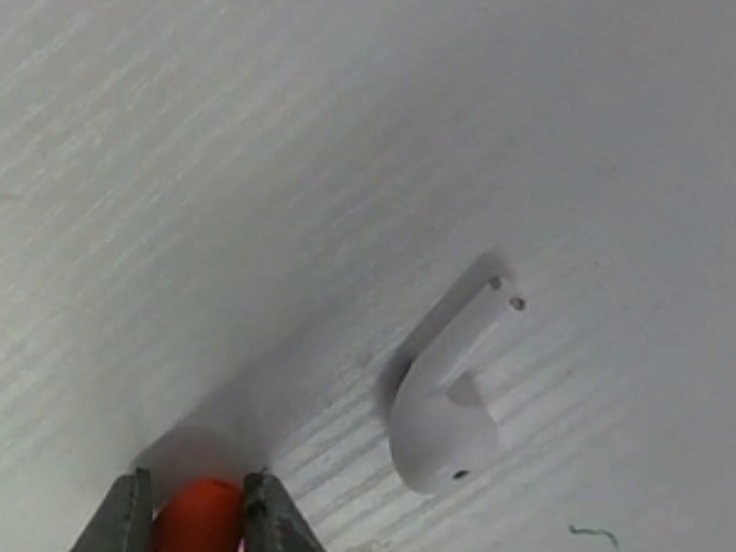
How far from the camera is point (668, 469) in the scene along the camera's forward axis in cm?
15.7

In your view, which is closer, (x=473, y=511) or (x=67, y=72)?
(x=67, y=72)

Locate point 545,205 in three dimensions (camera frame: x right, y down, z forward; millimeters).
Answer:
(23, -9, 137)

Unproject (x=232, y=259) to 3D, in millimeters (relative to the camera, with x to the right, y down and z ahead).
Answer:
(-19, -2, 133)

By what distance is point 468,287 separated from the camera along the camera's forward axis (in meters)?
0.140

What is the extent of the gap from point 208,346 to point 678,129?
2.72 inches

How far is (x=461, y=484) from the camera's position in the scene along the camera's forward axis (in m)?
0.153

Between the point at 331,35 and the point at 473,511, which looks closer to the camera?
the point at 331,35

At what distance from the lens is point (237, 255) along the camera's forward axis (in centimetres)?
13.2

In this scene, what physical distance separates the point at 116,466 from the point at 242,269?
0.123 feet

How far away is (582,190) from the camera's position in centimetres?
13.7

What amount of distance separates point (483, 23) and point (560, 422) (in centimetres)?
6.1

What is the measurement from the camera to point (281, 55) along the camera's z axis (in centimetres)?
12.3

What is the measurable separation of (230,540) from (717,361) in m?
0.077

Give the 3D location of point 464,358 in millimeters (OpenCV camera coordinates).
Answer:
(13, 12, 138)

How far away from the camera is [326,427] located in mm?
145

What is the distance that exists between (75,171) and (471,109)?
2.05 inches

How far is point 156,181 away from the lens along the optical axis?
12.7 centimetres

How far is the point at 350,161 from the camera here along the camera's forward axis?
5.12 inches

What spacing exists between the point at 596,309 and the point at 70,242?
75 mm

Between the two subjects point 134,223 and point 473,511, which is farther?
point 473,511
